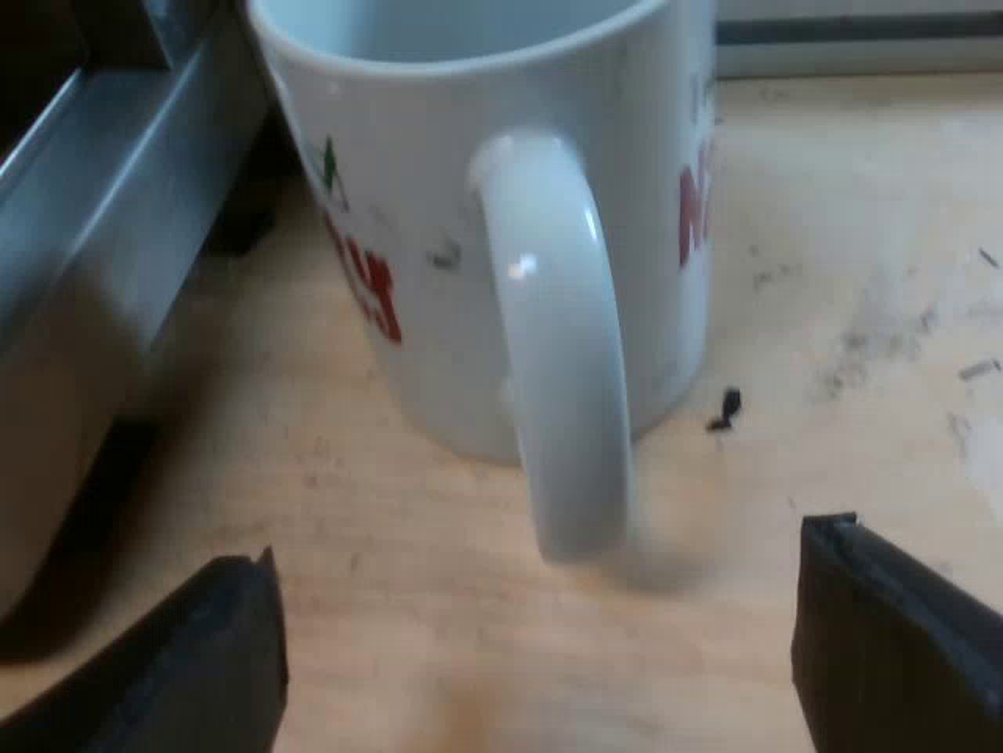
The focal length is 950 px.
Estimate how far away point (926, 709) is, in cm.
8.5
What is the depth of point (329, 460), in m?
0.221
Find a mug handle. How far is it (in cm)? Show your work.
Pixel: (527, 176)
Edge pixels: (524, 132), (599, 552)
Size in pixels = √((599 − 524)² + (552 − 132)²) = 427 px
Actual size ≈ 6.9 cm
Depth = focal length × actual size ÷ size in pixels = 950 × 6.9 ÷ 427 = 15.4 cm
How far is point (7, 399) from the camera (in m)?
0.180
